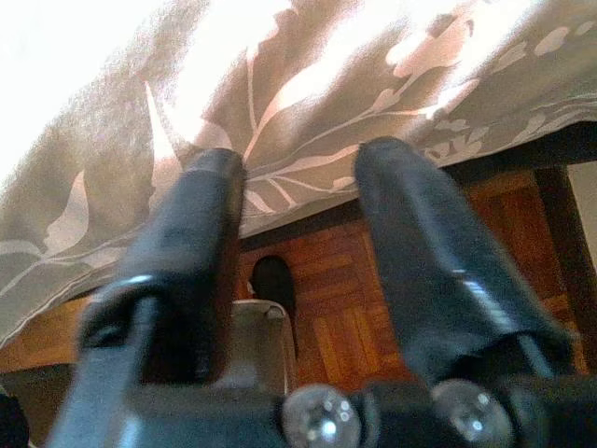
Is it more than 7.6 in from the camera to the spot at pixel [22, 238]?
Nope.
Is it more than 2 in from the camera to the spot at pixel [60, 192]?
Yep.
Is it more than 7.3 in from the camera to the spot at pixel [400, 168]?
Nope.
